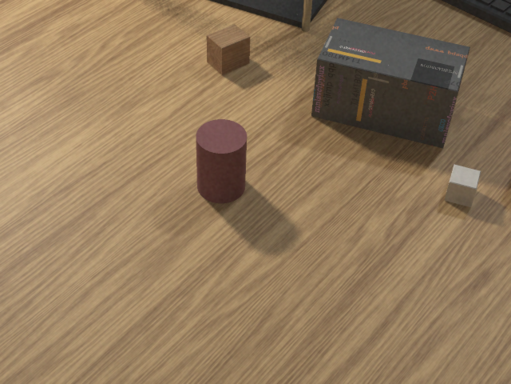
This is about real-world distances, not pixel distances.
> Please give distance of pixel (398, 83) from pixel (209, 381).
319 mm
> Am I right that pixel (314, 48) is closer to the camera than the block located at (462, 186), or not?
nope
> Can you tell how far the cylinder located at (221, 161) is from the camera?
700 mm
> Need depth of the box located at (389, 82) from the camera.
762 mm
